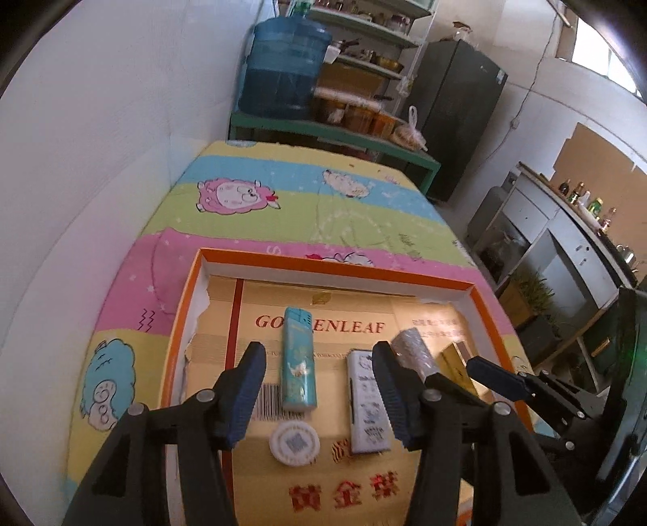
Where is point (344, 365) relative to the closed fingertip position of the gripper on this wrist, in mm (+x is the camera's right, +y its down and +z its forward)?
(18, 29, 51)

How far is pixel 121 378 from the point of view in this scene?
4.98 inches

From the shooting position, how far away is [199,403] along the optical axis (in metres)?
0.069

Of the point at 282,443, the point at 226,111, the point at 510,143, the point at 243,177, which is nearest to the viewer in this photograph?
the point at 282,443

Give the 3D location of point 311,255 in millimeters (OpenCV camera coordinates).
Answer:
(-9, -29, 267)

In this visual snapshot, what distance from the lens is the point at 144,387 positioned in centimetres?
13.0

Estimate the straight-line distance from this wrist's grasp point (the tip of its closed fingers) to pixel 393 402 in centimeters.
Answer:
5.7

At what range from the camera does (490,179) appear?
158.7cm

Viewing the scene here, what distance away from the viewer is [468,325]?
0.250m

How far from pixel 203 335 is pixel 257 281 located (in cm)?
7.2

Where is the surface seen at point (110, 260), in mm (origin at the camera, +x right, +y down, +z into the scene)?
(-204, -21, 177)

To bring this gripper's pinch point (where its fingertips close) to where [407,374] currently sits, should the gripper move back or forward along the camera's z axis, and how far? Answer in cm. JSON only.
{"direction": "back", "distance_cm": 4.1}

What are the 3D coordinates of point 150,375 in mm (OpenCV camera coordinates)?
(-121, 66, 138)

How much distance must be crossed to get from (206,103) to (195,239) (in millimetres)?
360

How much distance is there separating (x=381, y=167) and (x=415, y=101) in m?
1.530

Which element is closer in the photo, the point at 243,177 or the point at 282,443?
the point at 282,443

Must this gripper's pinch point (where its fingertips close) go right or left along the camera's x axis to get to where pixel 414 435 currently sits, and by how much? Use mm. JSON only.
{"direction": "right", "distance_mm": 29}

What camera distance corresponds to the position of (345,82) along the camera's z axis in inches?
27.93

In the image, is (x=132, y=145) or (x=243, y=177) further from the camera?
(x=243, y=177)

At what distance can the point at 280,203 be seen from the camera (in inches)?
12.94

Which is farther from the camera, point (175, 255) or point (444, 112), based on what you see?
point (444, 112)

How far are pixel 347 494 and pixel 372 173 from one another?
56.2 centimetres

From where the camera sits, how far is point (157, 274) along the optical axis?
7.73 inches

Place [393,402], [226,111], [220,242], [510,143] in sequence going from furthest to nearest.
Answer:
1. [510,143]
2. [226,111]
3. [220,242]
4. [393,402]

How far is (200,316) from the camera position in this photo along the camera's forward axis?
0.179 metres

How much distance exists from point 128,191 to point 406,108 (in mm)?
2086

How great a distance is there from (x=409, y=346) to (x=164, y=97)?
392 millimetres
